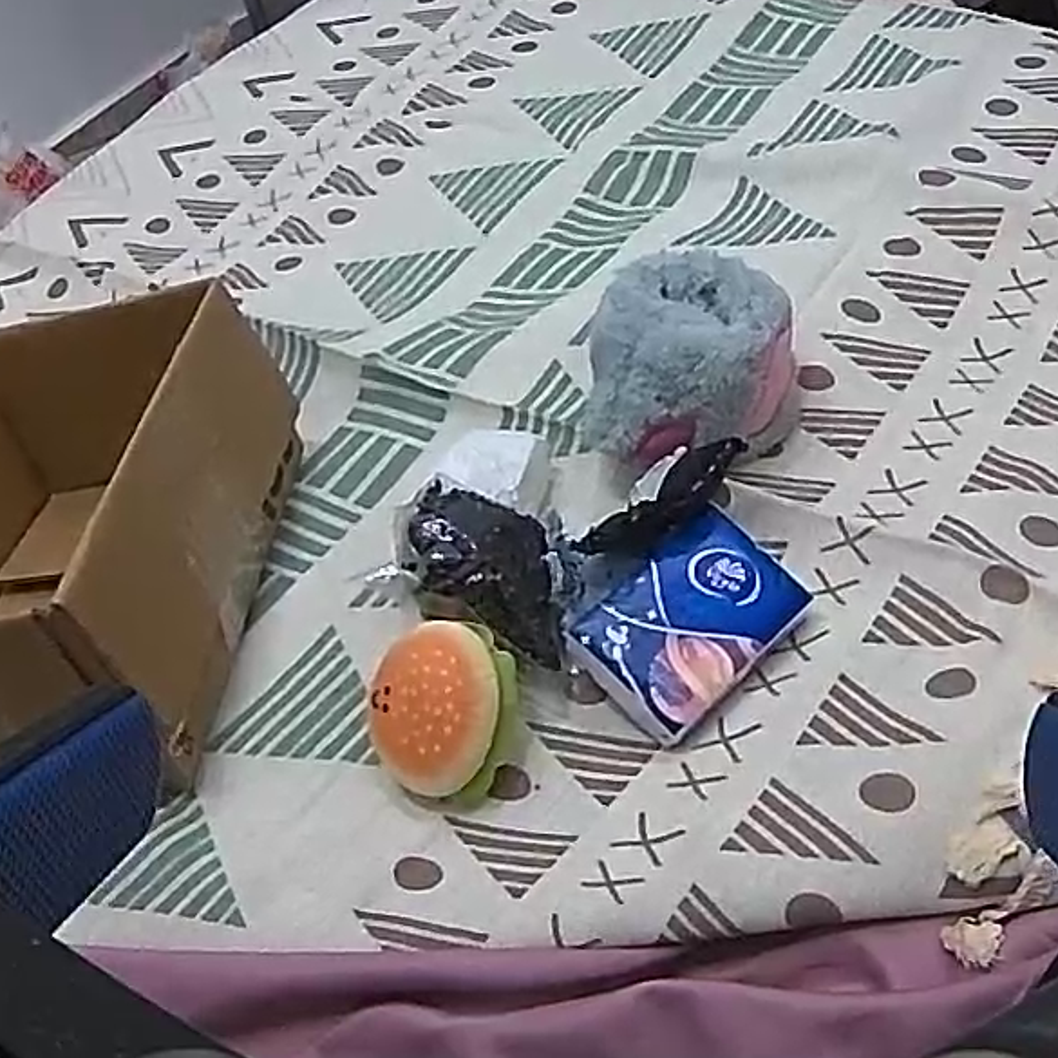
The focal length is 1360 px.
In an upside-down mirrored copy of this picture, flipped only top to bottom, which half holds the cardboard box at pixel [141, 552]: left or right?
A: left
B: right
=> A
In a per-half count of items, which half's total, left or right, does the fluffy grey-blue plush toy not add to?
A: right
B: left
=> B
